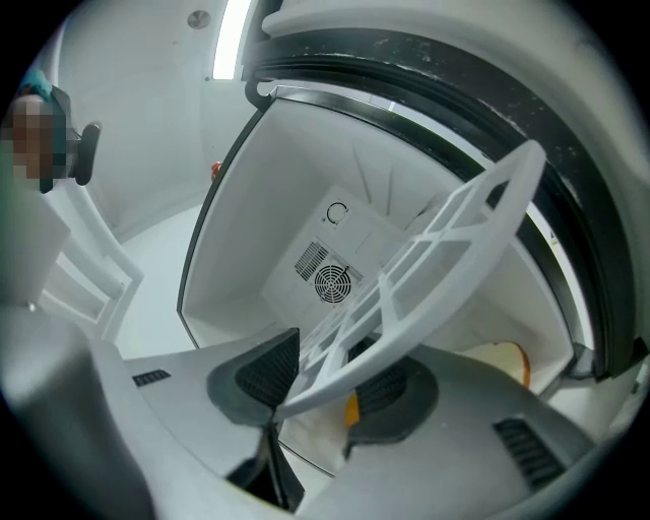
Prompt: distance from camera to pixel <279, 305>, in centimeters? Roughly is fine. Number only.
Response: 38

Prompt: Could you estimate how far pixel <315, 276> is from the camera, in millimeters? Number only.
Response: 336

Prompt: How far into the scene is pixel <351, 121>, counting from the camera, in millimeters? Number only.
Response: 95

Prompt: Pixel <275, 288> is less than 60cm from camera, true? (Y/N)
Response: Y.

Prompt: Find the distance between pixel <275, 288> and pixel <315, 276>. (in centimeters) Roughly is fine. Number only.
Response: 12

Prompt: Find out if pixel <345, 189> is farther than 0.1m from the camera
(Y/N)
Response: Y.

